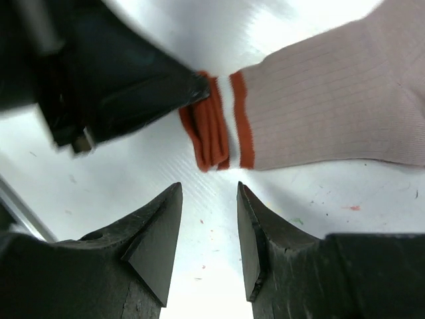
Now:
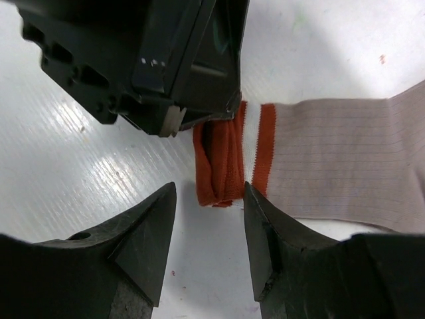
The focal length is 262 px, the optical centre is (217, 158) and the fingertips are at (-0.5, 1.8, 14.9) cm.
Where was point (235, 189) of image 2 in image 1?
[223, 153]
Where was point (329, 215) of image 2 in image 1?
[315, 158]
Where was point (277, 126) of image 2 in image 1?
[248, 89]
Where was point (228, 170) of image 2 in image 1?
[213, 141]
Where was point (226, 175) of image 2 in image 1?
[210, 146]
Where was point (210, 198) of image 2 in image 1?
[202, 166]
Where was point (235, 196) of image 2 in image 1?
[222, 160]
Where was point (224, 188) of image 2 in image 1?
[210, 156]
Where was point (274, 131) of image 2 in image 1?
[246, 95]
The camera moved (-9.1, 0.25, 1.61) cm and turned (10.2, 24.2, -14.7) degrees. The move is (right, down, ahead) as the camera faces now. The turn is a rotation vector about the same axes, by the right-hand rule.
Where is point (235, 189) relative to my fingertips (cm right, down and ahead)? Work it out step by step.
Match in image 1: (223, 153)
Lens distortion: small
Without the rotation = (223, 153) rotated by (-10.2, -24.2, 14.7) degrees = (101, 188)
Disparity in x = 101 - 235 = -134 px
Pixels from centre = 101 - 217 = -116 px
Depth = (focal length · move right - pixels from centre · move ahead) / disparity = (262 · (-9.1) - (-116) · 1.61) / (-134) = (-2384.2 - (-186.76)) / (-134) = -2197.44 / (-134) = 16.4 cm
Right of the camera = (x - centre x) · depth / focal length = (235 - 217) · 16.4 / 262 = 1.1 cm
Down from the camera = (y - centre y) · depth / focal length = (189 - 158) · 16.4 / 262 = 1.9 cm
Offset = (right, down, depth) - fingertips = (1.1, 1.9, 16.4) - (-0.5, 1.8, 14.9) = (1.6, 0.1, 1.5) cm
Is that point where the fingertips would close? maybe
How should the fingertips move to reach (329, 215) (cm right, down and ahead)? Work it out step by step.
Match in image 1: (315, 158)
Lens distortion: small
Without the rotation = (315, 158) rotated by (-10.2, -24.2, 14.7) degrees = (193, 214)
Disparity in x = 193 - 329 = -136 px
Pixels from centre = 193 - 217 = -24 px
Depth = (focal length · move right - pixels from centre · move ahead) / disparity = (262 · (-9.1) - (-24) · 1.61) / (-136) = (-2384.2 - (-38.64)) / (-136) = -2345.56 / (-136) = 17.2 cm
Right of the camera = (x - centre x) · depth / focal length = (329 - 217) · 17.2 / 262 = 7.4 cm
Down from the camera = (y - centre y) · depth / focal length = (215 - 158) · 17.2 / 262 = 3.7 cm
Offset = (right, down, depth) - fingertips = (7.4, 3.7, 17.2) - (-0.5, 1.8, 14.9) = (7.9, 1.9, 2.3) cm
Is that point where the fingertips would close? no
